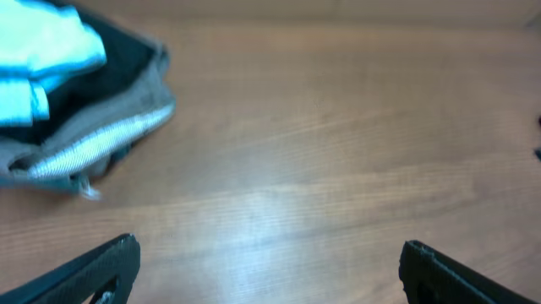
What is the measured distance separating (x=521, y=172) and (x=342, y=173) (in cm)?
38.0

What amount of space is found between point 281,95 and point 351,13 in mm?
306

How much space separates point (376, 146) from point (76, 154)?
1.466ft

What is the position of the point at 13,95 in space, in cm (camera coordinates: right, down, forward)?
(-23.0, -5.2, 24.3)

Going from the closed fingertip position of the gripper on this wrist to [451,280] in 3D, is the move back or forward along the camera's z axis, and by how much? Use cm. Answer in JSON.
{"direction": "back", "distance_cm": 2.6}

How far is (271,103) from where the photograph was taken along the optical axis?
1.595 feet

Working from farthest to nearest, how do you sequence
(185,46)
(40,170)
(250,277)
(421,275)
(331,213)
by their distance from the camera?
(185,46)
(331,213)
(250,277)
(40,170)
(421,275)

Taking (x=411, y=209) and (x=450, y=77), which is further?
(x=450, y=77)

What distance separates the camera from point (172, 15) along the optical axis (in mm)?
534

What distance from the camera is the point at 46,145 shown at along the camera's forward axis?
0.288m

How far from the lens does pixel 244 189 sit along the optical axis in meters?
0.401

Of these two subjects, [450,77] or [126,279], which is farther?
[450,77]

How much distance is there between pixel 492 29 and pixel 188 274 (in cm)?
97.9

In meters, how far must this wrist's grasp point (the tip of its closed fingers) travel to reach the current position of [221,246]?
0.285

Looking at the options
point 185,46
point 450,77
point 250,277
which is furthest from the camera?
point 450,77

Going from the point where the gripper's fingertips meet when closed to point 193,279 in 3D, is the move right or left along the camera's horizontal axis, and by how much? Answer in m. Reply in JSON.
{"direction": "left", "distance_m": 0.094}

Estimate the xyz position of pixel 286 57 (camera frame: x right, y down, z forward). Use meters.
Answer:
(0.029, -0.191, 0.547)

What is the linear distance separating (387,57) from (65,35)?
585mm

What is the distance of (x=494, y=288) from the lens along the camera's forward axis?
62mm

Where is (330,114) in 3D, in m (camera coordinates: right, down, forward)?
(0.107, -0.070, 0.501)

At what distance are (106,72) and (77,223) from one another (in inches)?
7.46

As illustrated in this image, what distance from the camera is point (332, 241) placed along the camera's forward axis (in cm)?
39.1

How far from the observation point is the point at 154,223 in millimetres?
355

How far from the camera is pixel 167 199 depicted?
14.65 inches

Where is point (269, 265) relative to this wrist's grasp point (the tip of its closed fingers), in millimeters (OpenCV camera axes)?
(-2, 114, 264)

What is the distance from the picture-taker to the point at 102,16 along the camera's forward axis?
1.641ft

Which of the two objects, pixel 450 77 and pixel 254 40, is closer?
pixel 254 40
